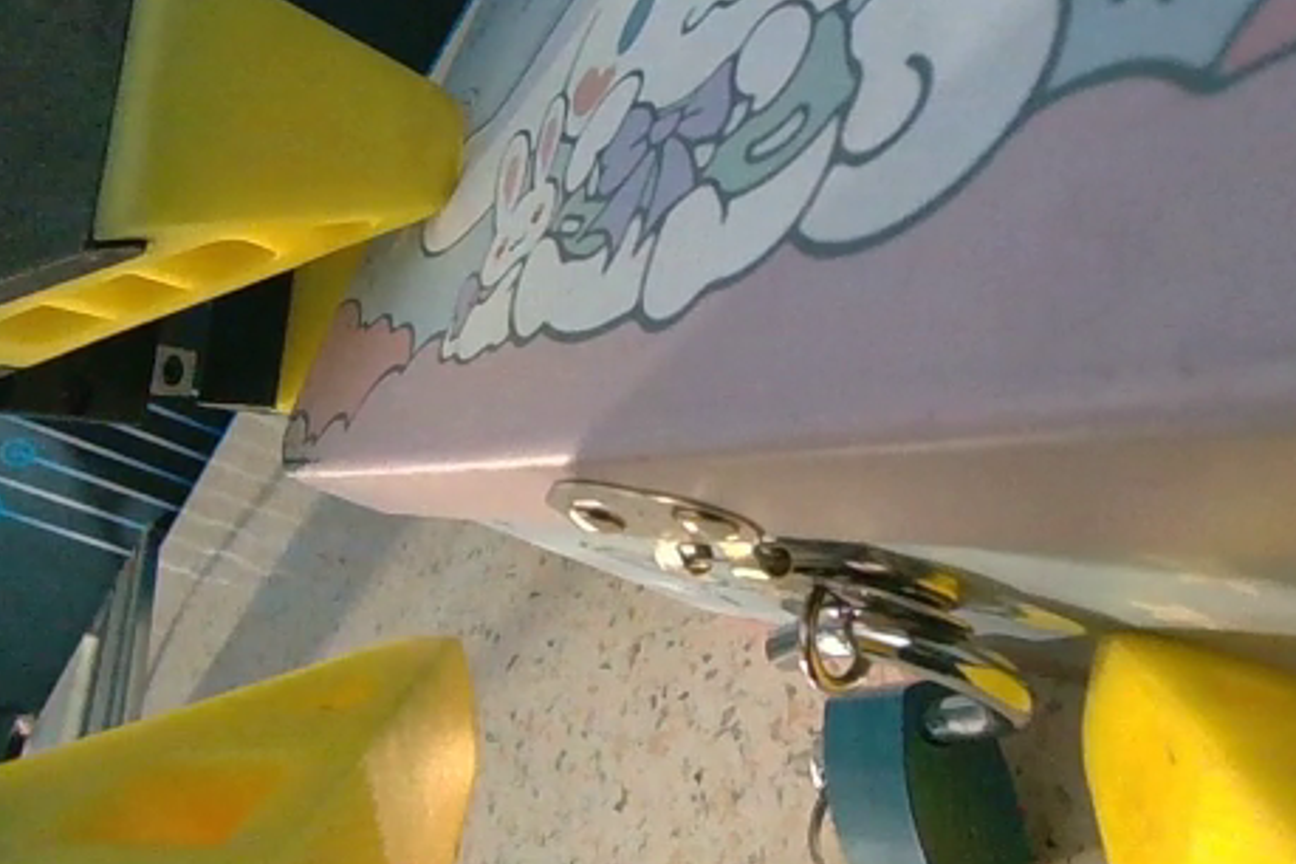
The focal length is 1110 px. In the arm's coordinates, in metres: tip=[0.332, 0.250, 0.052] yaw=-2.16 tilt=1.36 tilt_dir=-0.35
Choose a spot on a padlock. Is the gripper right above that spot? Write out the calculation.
Padlock: at (941, 834)
Spot straight below the gripper: (804, 701)
Error right in the image ≈ -0.008 m, after correcting for the viewing angle (in raw pixels, the point is right of the landing spot)
Error up in the image ≈ -0.003 m
Image right, in the arm's axes = (cos(yaw), sin(yaw)) = (cos(-2.16), sin(-2.16)) = (-0.556, -0.831)
Image up, in the arm's axes = (-sin(yaw), cos(yaw)) = (0.831, -0.556)
Move = error right * image right + error up * image up = -0.008 * (-0.556, -0.831) + (-0.003) * (0.831, -0.556) = (0.002, 0.008) m
New position = tip + move = (0.332, 0.250) + (0.002, 0.008) = (0.334, 0.258) m
Distance to move = sqrt(0.002^2 + 0.008^2) = 0.008 m
Lined up (within 0.02 m)? 0.008 < 0.02, so yes
